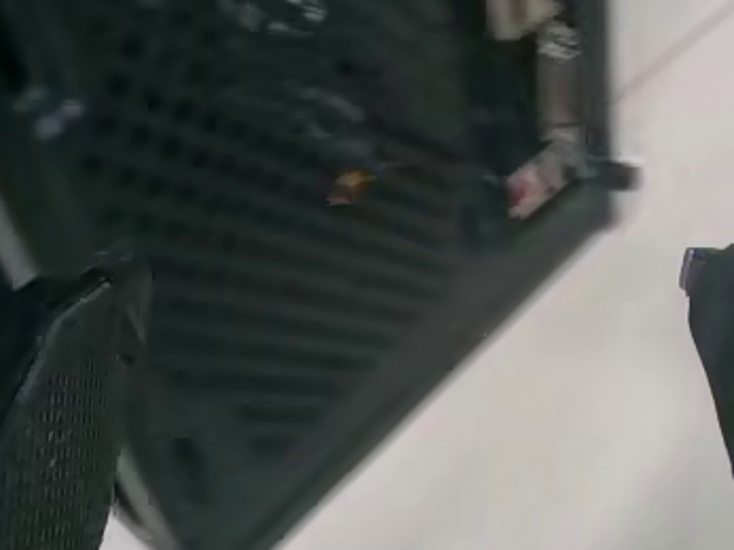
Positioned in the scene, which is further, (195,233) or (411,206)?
(411,206)

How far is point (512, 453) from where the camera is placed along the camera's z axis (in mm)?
233

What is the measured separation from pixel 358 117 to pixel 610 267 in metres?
0.132

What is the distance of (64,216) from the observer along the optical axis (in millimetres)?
146

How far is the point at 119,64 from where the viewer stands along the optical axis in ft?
0.469

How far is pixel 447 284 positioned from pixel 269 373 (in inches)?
2.56

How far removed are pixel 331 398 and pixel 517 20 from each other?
113 millimetres

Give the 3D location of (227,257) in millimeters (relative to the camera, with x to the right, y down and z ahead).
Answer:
(-29, -4, 176)

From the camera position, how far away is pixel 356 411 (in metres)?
0.226

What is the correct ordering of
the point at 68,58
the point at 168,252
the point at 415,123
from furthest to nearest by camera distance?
the point at 415,123
the point at 168,252
the point at 68,58

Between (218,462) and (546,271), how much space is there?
0.443 ft

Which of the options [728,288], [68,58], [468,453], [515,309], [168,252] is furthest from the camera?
[515,309]

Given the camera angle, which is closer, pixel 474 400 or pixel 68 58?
pixel 68 58

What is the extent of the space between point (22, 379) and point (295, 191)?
118 mm

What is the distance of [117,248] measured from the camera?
0.155 metres

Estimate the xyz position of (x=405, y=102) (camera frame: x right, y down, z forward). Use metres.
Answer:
(0.009, -0.042, 0.201)

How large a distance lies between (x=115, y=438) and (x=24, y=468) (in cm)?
2.5

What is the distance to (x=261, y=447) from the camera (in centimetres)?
20.3

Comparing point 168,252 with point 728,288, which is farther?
point 168,252

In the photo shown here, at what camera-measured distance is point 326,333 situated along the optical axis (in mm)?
207

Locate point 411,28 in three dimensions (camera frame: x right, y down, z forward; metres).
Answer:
(0.011, -0.058, 0.194)

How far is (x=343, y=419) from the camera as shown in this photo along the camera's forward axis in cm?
22.3

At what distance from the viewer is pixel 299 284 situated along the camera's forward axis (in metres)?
0.195
